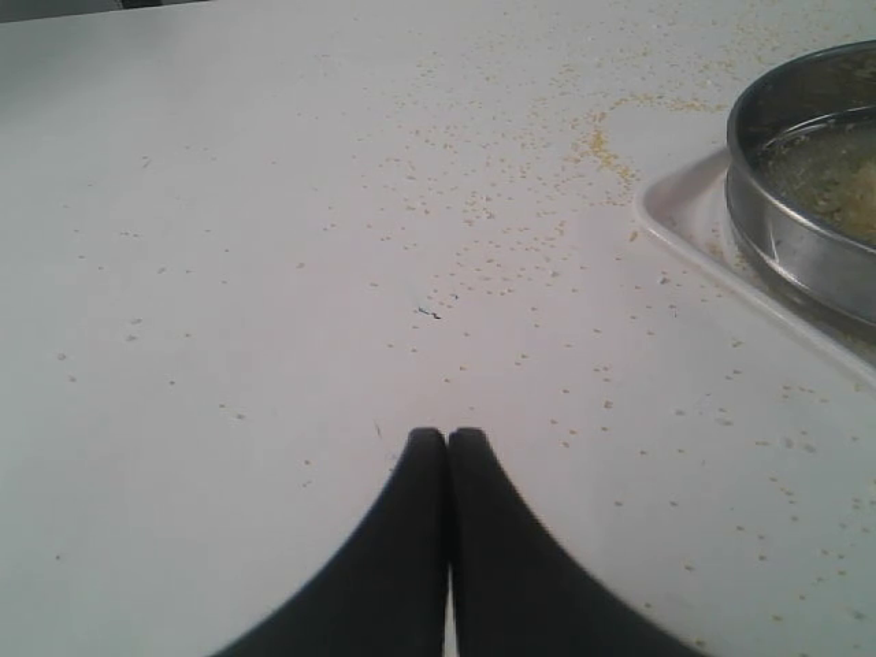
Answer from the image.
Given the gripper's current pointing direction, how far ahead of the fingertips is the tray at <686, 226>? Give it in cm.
It's 23.6 centimeters.
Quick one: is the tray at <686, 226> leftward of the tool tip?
No
